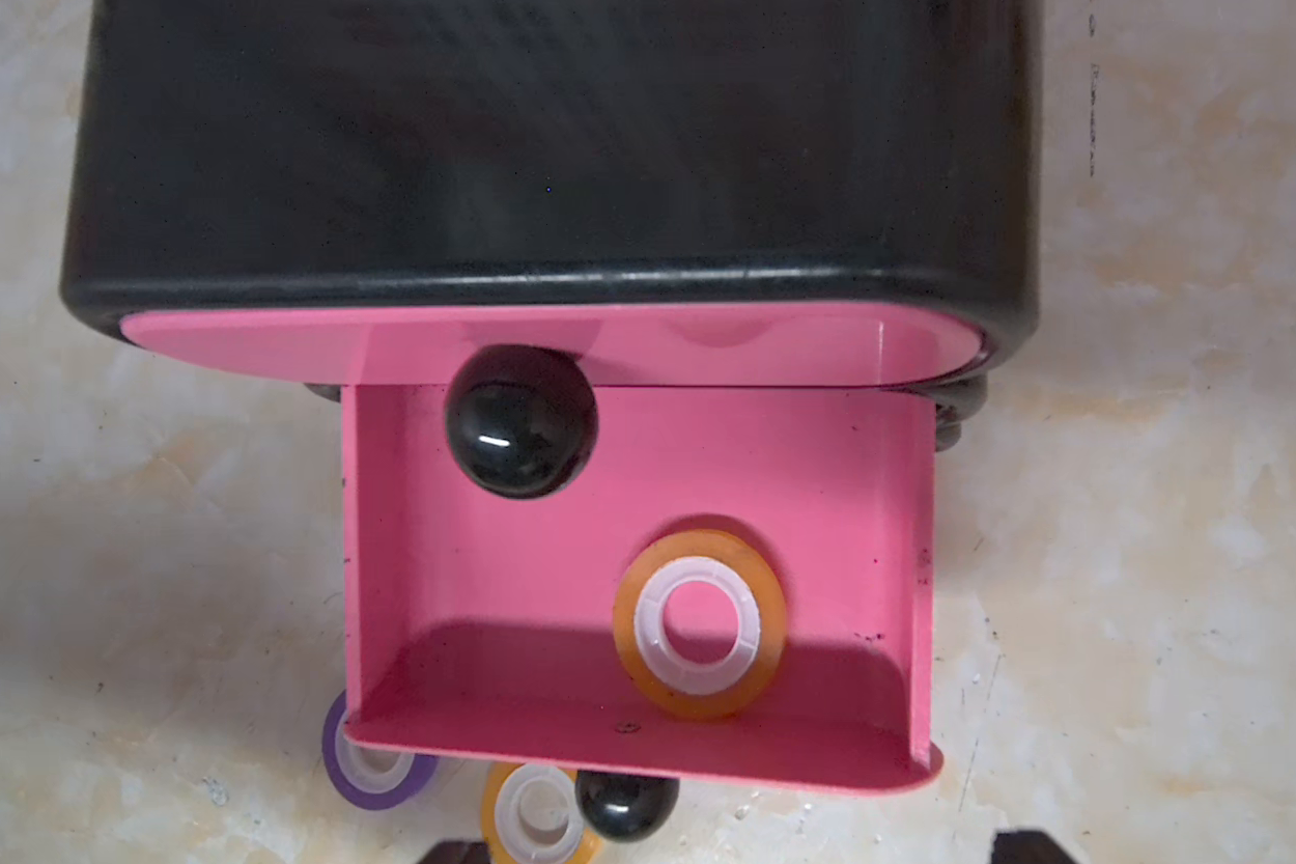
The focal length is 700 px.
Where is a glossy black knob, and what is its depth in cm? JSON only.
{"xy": [523, 423], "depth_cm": 13.7}
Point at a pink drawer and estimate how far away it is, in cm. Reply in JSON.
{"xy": [504, 574], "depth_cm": 23.4}
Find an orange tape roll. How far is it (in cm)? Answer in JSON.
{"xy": [698, 626], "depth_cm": 22.1}
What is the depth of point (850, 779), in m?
0.182
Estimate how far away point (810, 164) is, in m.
0.110
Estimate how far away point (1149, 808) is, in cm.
25.5
